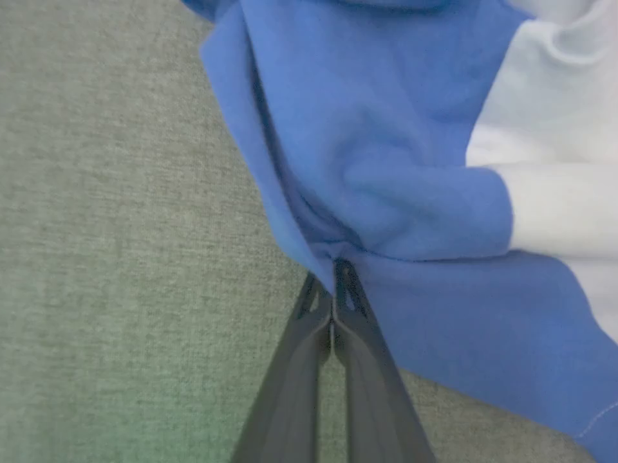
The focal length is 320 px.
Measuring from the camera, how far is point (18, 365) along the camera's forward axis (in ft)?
0.304

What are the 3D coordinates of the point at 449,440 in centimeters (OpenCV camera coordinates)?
(4.5, 6.8, 9.8)

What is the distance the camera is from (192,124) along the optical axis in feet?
0.337

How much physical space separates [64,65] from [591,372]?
19.9 cm

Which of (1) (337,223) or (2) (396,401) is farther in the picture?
(1) (337,223)

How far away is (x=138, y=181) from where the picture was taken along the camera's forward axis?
0.099 meters

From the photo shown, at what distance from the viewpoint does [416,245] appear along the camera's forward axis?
0.092 meters

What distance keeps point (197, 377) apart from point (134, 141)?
7.3 centimetres

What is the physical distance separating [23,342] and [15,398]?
15 mm

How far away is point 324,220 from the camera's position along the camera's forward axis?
95mm

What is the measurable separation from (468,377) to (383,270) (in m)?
0.046

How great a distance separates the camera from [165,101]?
0.104 m

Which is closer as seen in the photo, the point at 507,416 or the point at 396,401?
the point at 396,401

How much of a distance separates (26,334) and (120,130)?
6.4 centimetres

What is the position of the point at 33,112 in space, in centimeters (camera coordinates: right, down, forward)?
(-8.4, -3.7, 10.1)

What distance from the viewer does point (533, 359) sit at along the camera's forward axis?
96mm

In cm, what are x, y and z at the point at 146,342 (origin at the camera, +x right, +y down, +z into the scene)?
(-4.6, 3.1, 9.5)

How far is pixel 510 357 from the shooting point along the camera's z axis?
97mm

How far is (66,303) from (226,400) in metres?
0.053

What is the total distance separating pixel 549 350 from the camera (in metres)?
0.096
